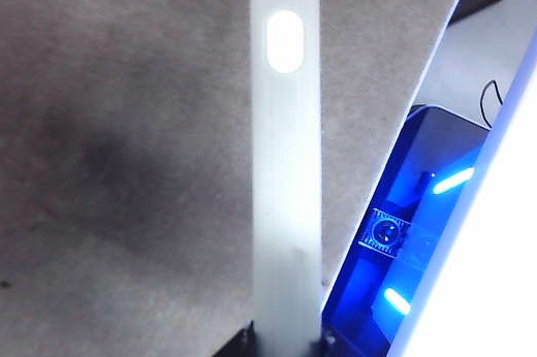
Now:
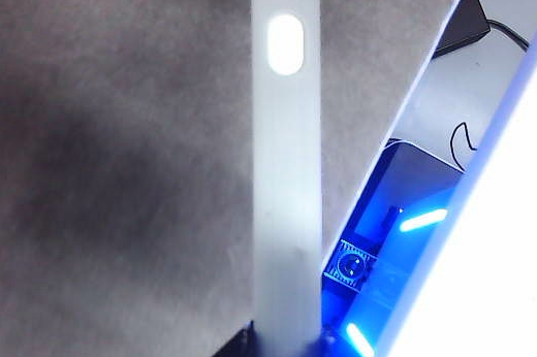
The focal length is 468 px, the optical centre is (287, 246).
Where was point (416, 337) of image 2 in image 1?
[468, 254]
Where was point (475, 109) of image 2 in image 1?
[502, 68]
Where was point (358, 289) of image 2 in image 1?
[394, 255]
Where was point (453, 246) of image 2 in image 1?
[500, 164]
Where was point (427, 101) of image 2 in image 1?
[452, 64]
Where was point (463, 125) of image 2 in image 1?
[492, 83]
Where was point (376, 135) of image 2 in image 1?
[418, 62]
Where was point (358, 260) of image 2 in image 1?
[393, 226]
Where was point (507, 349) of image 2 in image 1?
out of view
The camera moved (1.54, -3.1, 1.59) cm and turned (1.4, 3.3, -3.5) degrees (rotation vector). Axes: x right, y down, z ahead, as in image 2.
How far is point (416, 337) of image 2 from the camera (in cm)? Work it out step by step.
Match in image 1: (468, 254)
Lens distortion: small
Corrected for the turn = (468, 254) rotated by (-1.4, -3.3, 3.5) degrees = (437, 275)
Shift in y = 275 − 337 = -62 px
Pixels from centre = 275 − 246 = 29 px
Depth = (focal length × move down − pixels from centre × move ahead) / shift = (468 × (-3.1) − 29 × 1.59) / (-62) = (-1450.8 − 46.11) / (-62) = -1496.91 / (-62) = 24.1 cm
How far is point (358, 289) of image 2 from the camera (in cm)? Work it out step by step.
Match in image 1: (394, 255)
Lens distortion: small
Corrected for the turn = (394, 255) rotated by (-1.4, -3.3, 3.5) degrees = (365, 272)
Shift in y = 272 − 289 = -17 px
Pixels from centre = 272 − 246 = 26 px
Depth = (focal length × move down − pixels from centre × move ahead) / shift = (468 × (-3.1) − 26 × 1.59) / (-17) = (-1450.8 − 41.34) / (-17) = -1492.14 / (-17) = 87.8 cm
